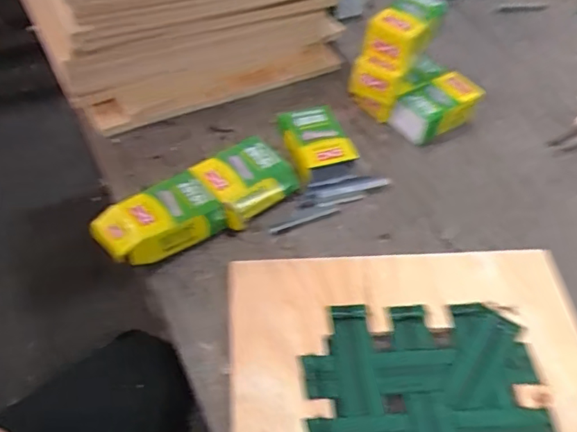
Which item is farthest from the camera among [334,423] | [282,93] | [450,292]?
[282,93]

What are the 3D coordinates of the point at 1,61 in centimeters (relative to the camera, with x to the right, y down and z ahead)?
(-74.4, -40.1, 136.5)

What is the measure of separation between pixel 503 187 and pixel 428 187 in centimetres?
11.1

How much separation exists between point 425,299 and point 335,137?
0.26 metres

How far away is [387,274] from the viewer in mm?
624

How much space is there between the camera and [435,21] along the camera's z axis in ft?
2.39

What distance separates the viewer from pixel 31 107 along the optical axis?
1.42 m

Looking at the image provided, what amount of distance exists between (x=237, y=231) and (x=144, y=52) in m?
0.28

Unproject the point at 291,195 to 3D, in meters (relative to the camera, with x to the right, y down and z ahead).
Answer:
(0.004, -0.028, 0.702)

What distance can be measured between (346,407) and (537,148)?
0.52 m

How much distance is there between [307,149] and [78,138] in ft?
3.17

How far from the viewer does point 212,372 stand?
552mm

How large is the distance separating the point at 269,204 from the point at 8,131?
1.05 meters

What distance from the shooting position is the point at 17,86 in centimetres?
139.1

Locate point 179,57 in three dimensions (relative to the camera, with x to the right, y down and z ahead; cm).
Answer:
(-15.7, -22.7, 75.9)

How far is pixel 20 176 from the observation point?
1.43 metres

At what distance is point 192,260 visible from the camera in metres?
0.63

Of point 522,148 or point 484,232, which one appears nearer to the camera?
point 484,232

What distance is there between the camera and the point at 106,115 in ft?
2.49

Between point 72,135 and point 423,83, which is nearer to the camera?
point 423,83

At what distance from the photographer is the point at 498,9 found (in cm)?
101.9

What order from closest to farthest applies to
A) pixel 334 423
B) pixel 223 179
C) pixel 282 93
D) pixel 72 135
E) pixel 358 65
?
pixel 334 423 < pixel 223 179 < pixel 358 65 < pixel 282 93 < pixel 72 135

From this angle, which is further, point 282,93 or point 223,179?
point 282,93
